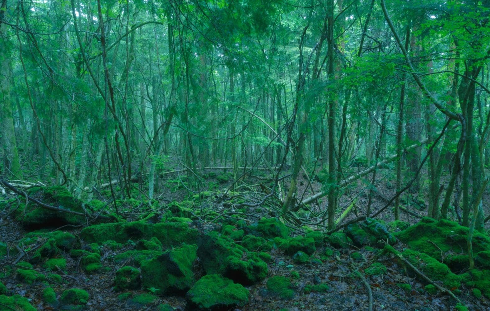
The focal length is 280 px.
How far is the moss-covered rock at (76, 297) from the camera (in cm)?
359.2
